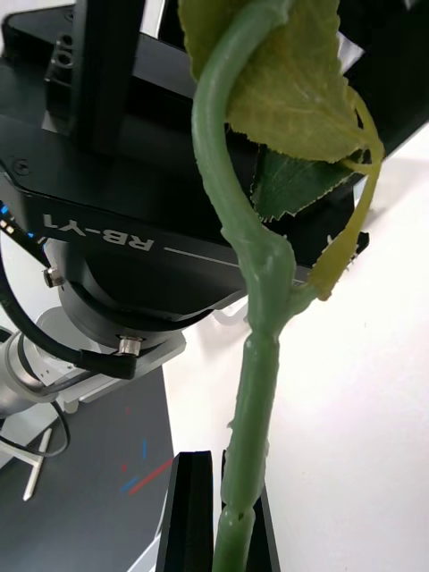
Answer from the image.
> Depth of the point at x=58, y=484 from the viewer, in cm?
The point at x=58, y=484 is at a depth of 220.4 cm.
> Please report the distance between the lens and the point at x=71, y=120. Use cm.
Measured from the camera, the point at x=71, y=120 is 8.4 cm away.
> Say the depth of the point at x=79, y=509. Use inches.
The distance from the camera to the point at x=79, y=509 is 74.2 in.
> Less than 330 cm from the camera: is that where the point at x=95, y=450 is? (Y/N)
Y
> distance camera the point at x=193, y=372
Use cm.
The distance from the camera to the point at x=193, y=372 is 66.1 cm.
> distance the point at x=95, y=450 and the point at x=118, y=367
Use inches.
The actual distance between the point at x=95, y=450 and the point at x=118, y=367 is close to 91.7 in.
